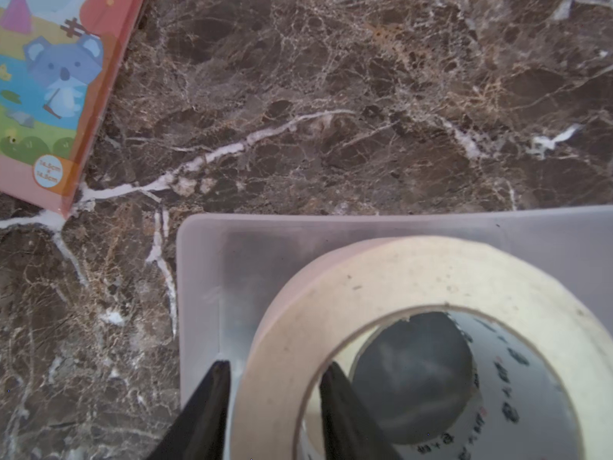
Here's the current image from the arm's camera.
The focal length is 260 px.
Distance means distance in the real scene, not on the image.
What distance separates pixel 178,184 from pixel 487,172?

18.3 cm.

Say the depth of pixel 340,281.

7.6 cm.

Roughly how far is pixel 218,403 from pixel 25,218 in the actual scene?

17.3 cm.

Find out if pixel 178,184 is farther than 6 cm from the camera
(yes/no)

Yes.

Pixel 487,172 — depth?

16.4 cm.

